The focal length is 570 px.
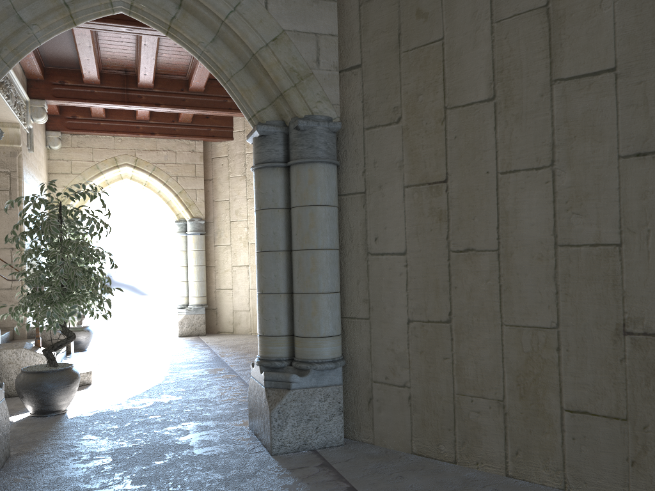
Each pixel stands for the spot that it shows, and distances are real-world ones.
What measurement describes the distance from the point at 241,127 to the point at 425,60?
609cm

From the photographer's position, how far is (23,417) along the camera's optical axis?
3.84 m

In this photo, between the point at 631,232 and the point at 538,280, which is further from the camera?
the point at 538,280

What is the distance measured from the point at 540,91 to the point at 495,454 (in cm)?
161

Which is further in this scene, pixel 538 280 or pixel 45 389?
pixel 45 389

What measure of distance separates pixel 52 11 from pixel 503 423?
9.45ft

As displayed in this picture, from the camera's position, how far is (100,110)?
24.9 ft

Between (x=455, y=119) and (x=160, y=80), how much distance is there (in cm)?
511

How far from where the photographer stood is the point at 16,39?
2.69 m

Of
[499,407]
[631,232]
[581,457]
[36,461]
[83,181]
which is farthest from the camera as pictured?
[83,181]

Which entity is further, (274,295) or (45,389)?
(45,389)

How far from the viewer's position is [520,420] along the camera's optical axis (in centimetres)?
248

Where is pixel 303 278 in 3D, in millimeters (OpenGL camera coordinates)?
(-127, -35, -3005)

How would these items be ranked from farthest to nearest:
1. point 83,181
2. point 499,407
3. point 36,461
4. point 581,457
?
1. point 83,181
2. point 36,461
3. point 499,407
4. point 581,457

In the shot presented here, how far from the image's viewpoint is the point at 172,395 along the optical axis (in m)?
4.40

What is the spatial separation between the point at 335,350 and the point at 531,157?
137 centimetres

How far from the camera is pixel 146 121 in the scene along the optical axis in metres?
8.15

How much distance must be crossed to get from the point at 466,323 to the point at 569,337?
47 centimetres

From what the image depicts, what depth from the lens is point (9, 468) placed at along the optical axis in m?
2.82

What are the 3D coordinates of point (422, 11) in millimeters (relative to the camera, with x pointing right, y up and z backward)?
(466, 1276, -2780)

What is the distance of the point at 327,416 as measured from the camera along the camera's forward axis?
300 cm

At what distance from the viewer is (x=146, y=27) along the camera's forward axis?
456 cm

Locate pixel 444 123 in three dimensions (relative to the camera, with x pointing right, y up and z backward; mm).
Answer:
(558, 709, -2711)
